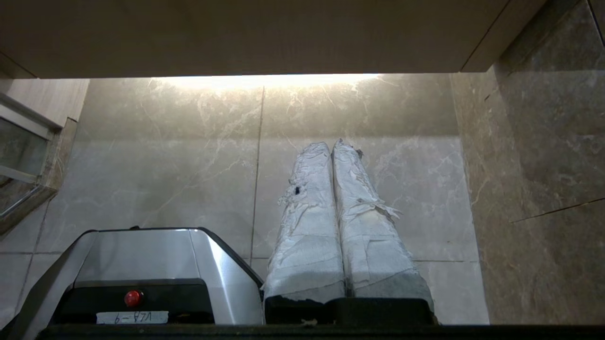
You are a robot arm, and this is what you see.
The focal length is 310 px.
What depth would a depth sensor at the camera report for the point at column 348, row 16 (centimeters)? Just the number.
50.7
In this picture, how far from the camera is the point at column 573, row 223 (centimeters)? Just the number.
45.6
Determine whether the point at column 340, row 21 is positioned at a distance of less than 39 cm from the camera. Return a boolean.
False
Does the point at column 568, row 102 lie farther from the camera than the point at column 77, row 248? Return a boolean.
False
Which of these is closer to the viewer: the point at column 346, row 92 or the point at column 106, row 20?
point at column 106, row 20
